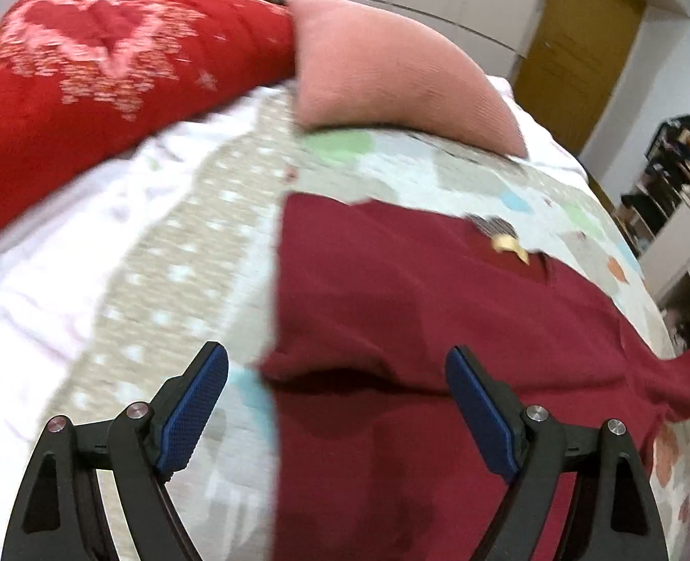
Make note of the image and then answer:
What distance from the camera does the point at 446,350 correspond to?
0.192 m

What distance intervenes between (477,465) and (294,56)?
2.090ft

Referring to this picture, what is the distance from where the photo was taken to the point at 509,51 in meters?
1.361

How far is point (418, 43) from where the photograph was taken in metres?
0.360

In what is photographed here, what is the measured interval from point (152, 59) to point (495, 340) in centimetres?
45.0

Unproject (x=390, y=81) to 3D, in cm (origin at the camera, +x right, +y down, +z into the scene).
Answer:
(6.1, -25.5, 34.5)

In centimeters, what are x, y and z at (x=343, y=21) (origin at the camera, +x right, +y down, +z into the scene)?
(0.1, -40.2, 36.6)

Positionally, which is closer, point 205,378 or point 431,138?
point 205,378

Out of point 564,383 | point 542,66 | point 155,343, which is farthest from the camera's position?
point 542,66

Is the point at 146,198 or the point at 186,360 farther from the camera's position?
the point at 146,198

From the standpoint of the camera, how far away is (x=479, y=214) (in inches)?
13.51

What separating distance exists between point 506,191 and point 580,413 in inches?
12.64

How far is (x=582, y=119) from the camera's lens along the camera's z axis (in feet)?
6.592

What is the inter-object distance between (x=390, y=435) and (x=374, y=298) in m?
0.083

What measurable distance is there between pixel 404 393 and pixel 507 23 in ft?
6.977

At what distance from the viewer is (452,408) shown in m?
0.178

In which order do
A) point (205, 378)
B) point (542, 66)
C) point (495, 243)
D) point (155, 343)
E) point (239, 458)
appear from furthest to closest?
point (542, 66), point (495, 243), point (155, 343), point (239, 458), point (205, 378)

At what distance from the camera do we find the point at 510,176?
0.445 metres

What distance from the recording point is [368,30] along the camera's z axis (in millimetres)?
351

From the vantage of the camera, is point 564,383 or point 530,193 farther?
point 530,193

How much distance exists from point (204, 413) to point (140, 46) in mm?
397

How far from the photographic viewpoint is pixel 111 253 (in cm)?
20.6

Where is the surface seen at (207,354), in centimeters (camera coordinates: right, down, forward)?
(-4.6, 2.5, 9.7)
